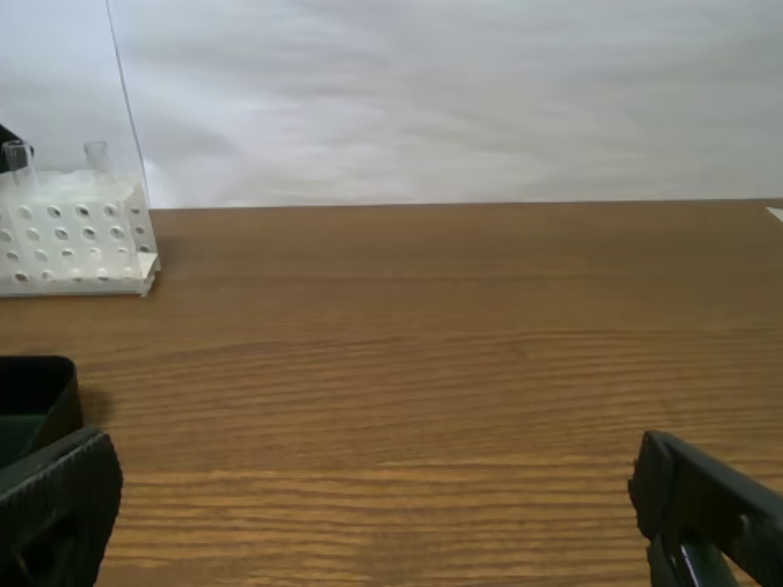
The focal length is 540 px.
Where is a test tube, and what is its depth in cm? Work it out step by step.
Pixel: (15, 147)
Opposite edges: (15, 141), (27, 188)
Size in the image = √((27 - 15)² + (188 - 141)²) = 49 px
Actual size ≈ 3.9 cm
Distance = focal length · actual size / size in the image = 540 · 3.9 / 49 = 43.0 cm
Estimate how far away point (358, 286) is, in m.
0.478
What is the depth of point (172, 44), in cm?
52.9
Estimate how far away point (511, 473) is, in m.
0.306
